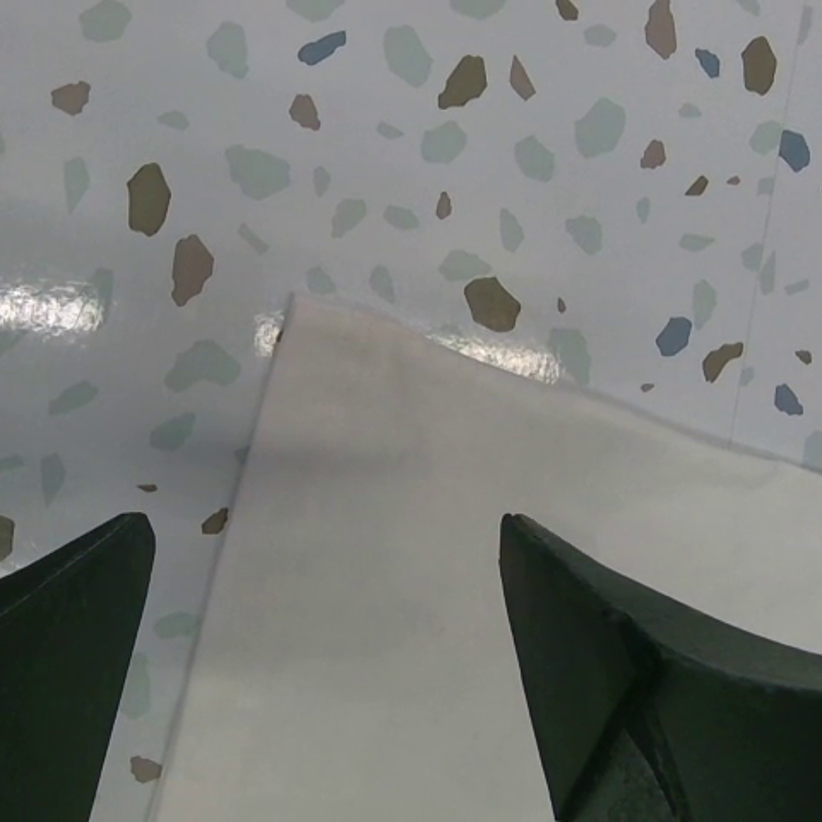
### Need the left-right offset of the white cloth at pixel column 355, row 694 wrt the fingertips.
Taken left-right from the claw, the white cloth is located 0.6 cm right.

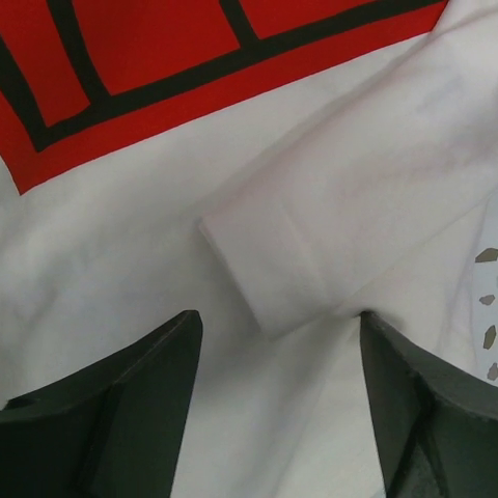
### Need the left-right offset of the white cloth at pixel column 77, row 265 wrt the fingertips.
Taken left-right from the claw, the white cloth at pixel column 77, row 265 is located 7.2 cm left.

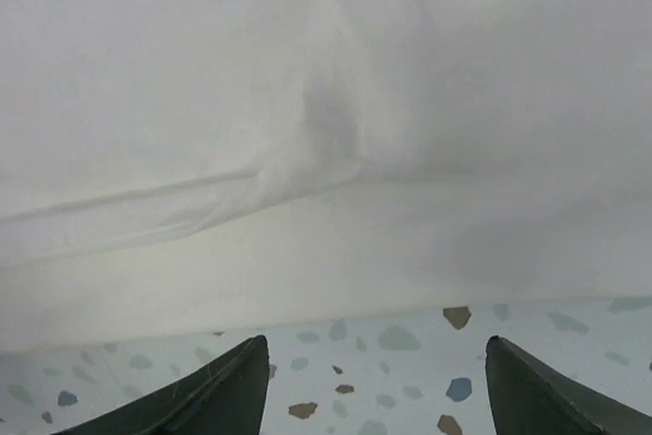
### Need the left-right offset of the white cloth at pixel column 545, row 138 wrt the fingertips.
Taken left-right from the claw, the white cloth is located 6.3 cm right.

